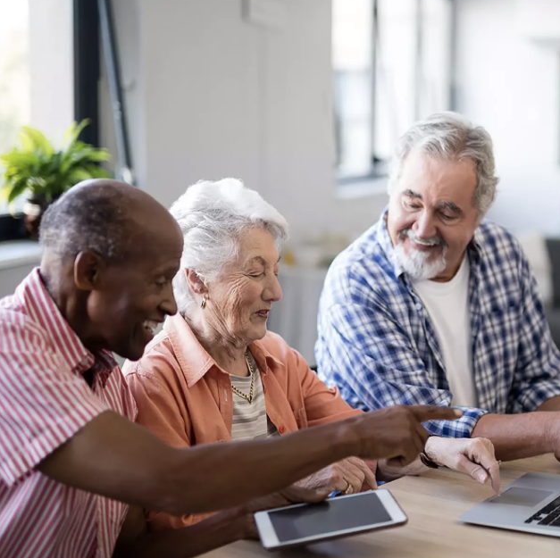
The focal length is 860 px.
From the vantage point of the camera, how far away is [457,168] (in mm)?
2016

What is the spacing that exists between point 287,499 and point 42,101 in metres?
2.45

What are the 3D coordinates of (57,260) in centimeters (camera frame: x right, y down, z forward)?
(-30, -2, 113)

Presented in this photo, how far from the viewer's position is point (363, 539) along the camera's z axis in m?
1.22

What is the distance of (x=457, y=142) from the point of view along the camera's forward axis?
2.04 meters

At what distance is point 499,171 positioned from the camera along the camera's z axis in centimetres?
772

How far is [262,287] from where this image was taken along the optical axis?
1.65 m

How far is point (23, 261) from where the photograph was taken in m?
2.77

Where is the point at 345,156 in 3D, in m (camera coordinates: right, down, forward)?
(0.48, -0.90, 6.34)

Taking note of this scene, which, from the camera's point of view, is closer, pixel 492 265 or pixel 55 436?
pixel 55 436

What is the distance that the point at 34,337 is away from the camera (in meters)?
1.08

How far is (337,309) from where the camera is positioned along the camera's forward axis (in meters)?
1.95

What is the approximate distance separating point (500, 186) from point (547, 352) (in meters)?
5.85

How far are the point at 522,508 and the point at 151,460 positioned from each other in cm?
66

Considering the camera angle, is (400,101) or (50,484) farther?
(400,101)

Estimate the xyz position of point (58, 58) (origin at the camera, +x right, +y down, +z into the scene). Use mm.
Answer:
(-872, -868, 3363)

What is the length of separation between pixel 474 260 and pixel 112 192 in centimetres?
123

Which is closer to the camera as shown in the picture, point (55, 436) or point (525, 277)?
point (55, 436)

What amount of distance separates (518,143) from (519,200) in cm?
51

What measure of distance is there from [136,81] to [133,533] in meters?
2.56

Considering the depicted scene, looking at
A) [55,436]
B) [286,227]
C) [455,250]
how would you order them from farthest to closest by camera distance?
[455,250] > [286,227] > [55,436]

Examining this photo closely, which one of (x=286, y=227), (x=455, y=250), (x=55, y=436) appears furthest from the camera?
(x=455, y=250)

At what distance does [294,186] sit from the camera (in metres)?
4.95
